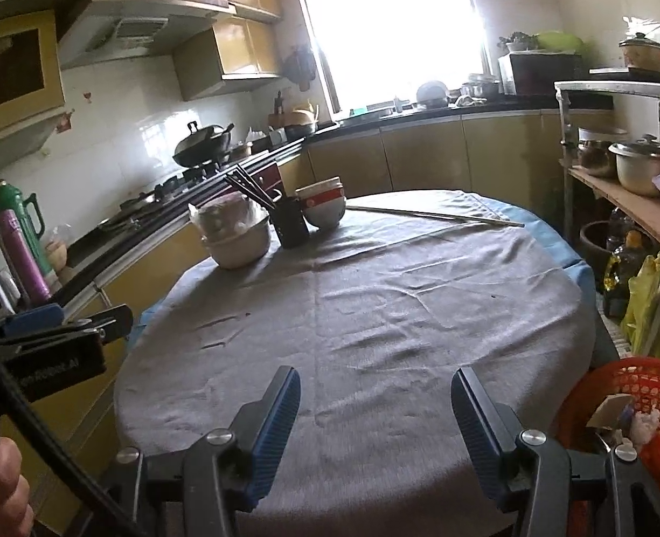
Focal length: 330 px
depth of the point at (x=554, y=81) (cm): 129
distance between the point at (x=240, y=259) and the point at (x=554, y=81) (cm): 180
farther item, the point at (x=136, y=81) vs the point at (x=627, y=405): point at (x=136, y=81)
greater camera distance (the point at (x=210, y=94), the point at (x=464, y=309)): point at (x=210, y=94)
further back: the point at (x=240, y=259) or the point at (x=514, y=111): point at (x=514, y=111)
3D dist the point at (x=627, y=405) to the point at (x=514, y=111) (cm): 155
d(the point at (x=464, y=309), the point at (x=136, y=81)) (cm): 183
